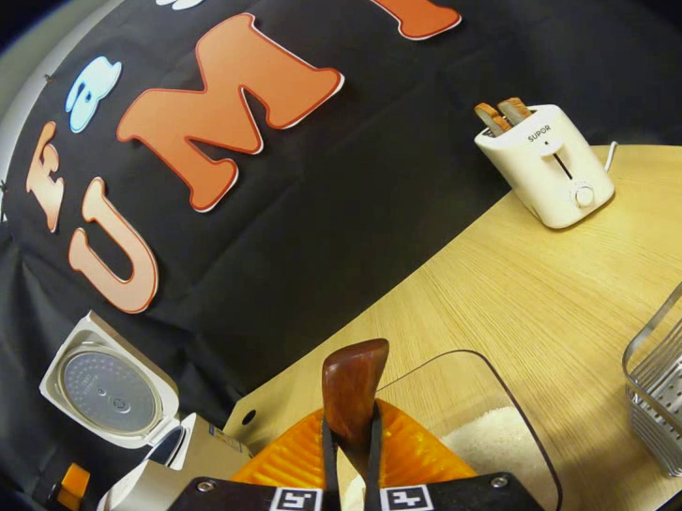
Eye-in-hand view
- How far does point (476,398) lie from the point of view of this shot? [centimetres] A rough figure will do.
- 26 cm
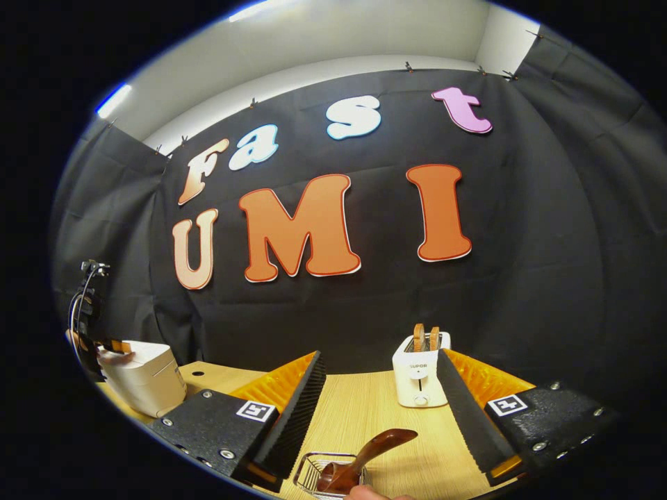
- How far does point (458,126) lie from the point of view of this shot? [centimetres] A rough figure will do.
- 59 cm
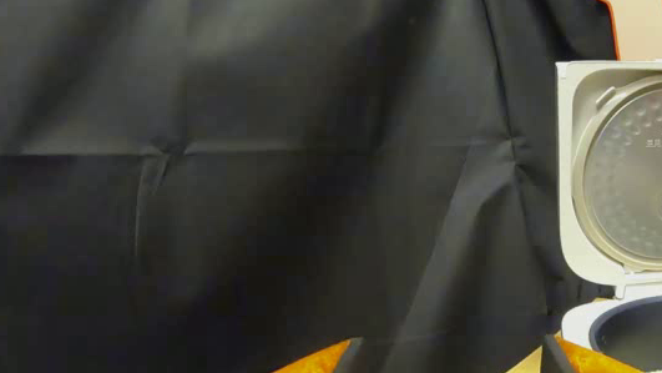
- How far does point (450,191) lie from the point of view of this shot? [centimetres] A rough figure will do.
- 77 cm
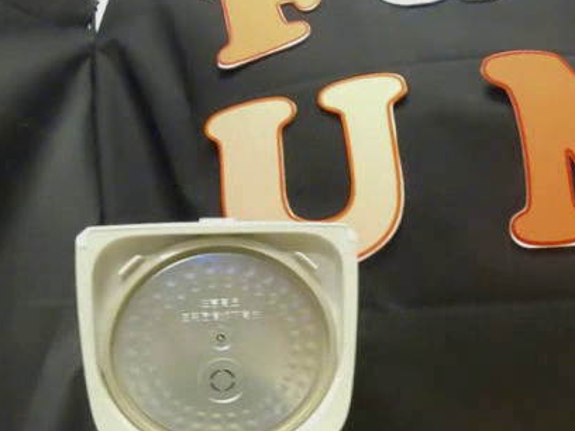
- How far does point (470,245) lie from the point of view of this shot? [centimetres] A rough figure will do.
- 57 cm
